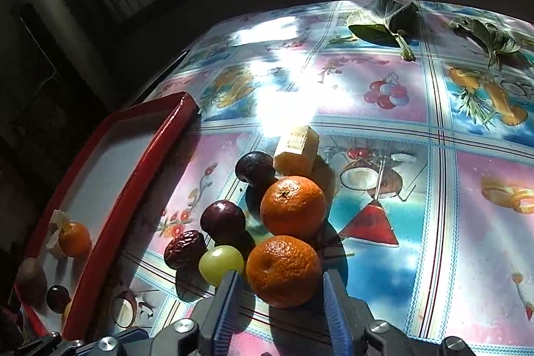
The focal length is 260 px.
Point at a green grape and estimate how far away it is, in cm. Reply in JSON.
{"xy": [222, 259], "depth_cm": 14.0}
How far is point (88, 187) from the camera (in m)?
0.280
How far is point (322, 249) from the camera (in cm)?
14.6
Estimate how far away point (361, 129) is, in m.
0.185
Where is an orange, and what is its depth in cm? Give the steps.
Position in the image: (283, 266)
Opposite edges: (252, 250), (314, 291)
Apparent size = sqrt((314 - 252)^2 + (291 - 250)^2) = 74 px
Physical size: about 3.5 cm
Distance = focal length * physical size / apparent size = 260 * 3.5 / 74 = 12.3 cm
